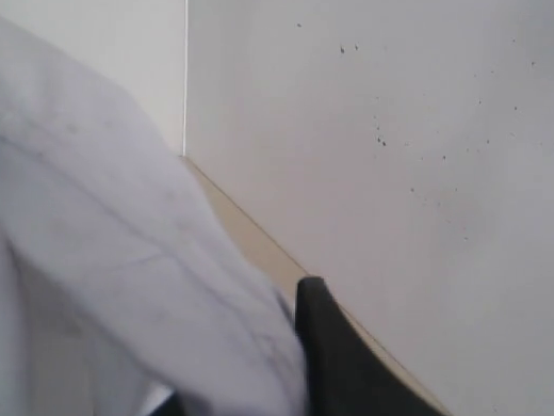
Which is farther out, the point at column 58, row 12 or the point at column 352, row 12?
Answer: The point at column 58, row 12.
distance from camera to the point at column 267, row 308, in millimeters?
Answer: Around 102 millimeters.
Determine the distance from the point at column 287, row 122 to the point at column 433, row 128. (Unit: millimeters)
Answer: Around 299 millimeters.
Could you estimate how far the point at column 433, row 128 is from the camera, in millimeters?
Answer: Around 645 millimeters.
